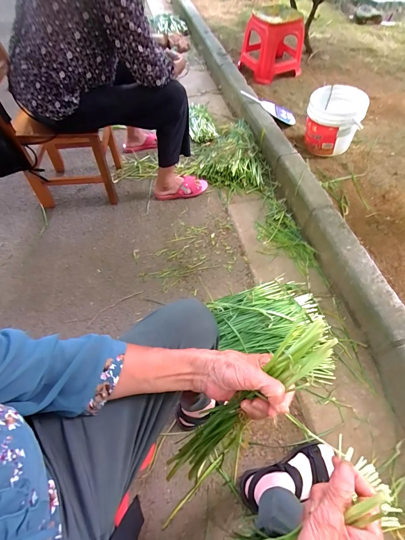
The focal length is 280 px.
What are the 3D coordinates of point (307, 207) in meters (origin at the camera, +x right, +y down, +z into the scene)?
(0.386, -0.230, 1.045)

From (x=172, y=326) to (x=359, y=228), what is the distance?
92.9 centimetres

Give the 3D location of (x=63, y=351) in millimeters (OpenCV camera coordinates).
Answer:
(-164, 96, 335)

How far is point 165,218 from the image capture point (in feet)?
3.748

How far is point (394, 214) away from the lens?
1.081 meters

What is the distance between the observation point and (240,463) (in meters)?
0.683

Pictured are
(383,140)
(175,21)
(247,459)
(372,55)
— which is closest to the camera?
(247,459)

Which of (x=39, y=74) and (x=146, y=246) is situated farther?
(x=146, y=246)

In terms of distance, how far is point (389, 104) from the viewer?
1598mm

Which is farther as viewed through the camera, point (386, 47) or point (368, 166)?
point (386, 47)

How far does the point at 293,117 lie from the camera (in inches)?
57.20

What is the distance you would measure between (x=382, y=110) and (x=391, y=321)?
137.0cm

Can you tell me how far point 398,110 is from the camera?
1.562 metres

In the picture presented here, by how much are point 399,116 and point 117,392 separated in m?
1.903

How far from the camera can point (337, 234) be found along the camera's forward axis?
933 millimetres

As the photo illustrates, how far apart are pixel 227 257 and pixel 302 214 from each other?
1.119 feet

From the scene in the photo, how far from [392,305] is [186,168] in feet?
3.216

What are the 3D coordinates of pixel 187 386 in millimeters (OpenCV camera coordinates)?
(-19, 142, 346)

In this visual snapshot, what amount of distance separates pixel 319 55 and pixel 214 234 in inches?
60.84

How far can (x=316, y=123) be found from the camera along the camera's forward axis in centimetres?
121.4

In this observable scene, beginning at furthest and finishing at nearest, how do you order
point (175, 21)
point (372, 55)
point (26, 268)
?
1. point (175, 21)
2. point (372, 55)
3. point (26, 268)

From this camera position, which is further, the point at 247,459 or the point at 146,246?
the point at 146,246

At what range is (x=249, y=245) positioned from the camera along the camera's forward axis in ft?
3.543
